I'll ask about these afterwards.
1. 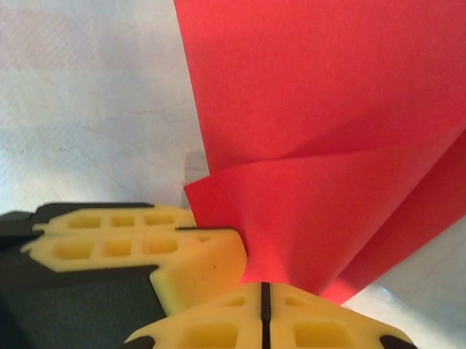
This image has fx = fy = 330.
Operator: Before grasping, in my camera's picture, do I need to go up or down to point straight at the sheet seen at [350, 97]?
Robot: up
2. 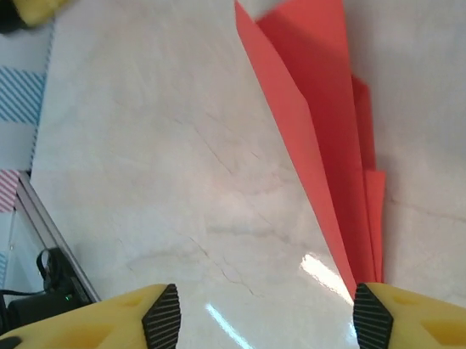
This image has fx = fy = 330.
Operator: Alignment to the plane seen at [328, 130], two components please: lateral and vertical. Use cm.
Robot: 3.5 to the right; 1.3 up
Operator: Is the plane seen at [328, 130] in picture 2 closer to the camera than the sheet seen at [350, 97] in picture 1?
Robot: Nope.
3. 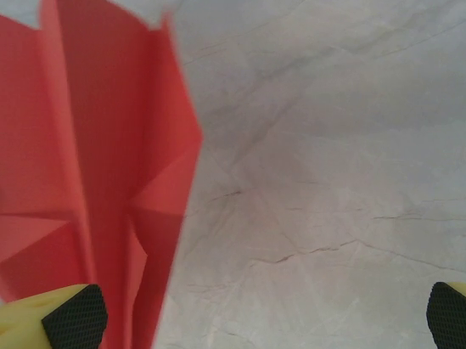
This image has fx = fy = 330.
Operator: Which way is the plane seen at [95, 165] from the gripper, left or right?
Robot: left
